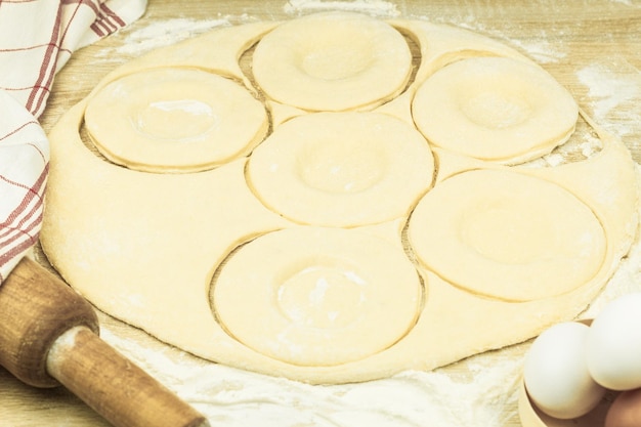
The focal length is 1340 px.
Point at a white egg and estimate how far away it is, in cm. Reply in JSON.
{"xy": [561, 372], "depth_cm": 68.6}
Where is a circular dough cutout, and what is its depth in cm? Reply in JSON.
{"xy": [317, 295], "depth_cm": 81.2}
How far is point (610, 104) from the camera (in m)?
0.97
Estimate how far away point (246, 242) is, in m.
0.86
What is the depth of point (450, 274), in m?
0.82
